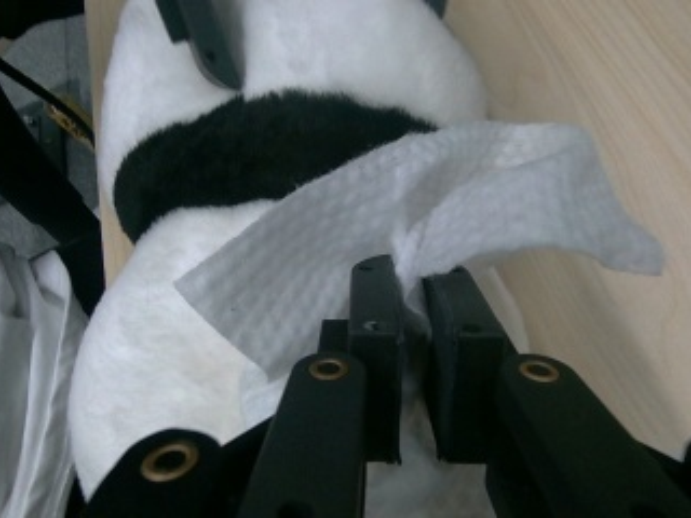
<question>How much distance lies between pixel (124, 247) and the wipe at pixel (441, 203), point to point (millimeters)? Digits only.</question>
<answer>205</answer>
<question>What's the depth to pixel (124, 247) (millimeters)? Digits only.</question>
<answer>261</answer>
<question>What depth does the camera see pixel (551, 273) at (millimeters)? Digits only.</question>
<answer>205</answer>
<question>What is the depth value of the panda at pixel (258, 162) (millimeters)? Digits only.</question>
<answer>146</answer>
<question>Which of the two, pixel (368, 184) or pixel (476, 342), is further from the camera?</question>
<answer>pixel (368, 184)</answer>
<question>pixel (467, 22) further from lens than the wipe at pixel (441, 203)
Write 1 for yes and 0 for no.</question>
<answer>1</answer>
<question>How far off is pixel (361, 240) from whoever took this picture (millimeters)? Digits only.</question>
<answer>117</answer>
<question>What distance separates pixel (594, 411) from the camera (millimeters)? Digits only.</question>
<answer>60</answer>
